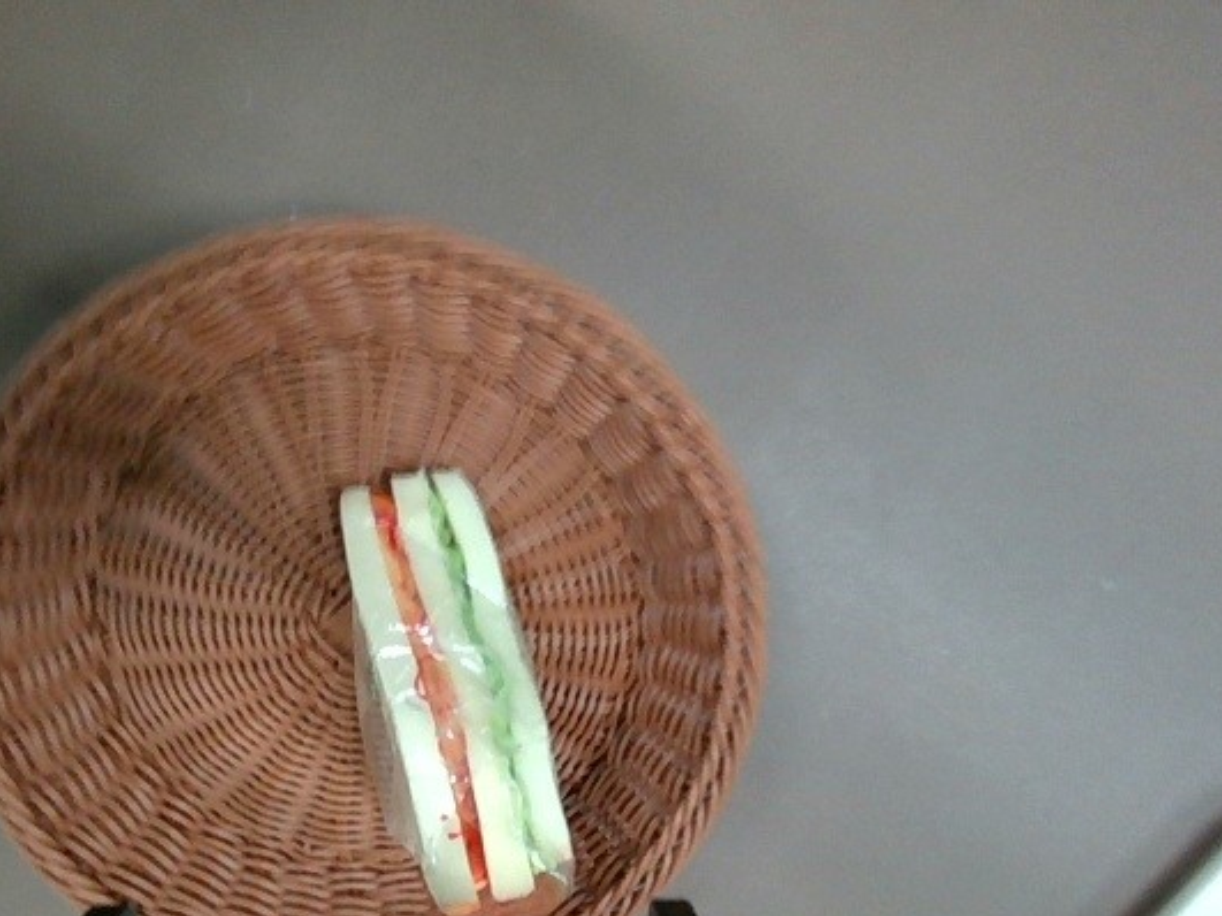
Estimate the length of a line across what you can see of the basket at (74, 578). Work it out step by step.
Physical span ≈ 28.6 cm
Opposite edges: (21, 376), (688, 855)
Apparent span = √((688 − 21)² + (855 − 376)²) = 821 px
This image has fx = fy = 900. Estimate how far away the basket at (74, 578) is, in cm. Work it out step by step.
Depth = focal length × physical span ÷ apparent span = 900 × 28.6 ÷ 821 = 31.4 cm
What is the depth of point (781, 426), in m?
0.36
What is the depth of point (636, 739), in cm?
36.0
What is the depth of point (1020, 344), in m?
0.36
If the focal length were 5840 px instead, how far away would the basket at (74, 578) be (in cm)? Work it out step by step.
Depth = focal length × physical span ÷ apparent span = 5840 × 28.6 ÷ 821 = 203.4 cm
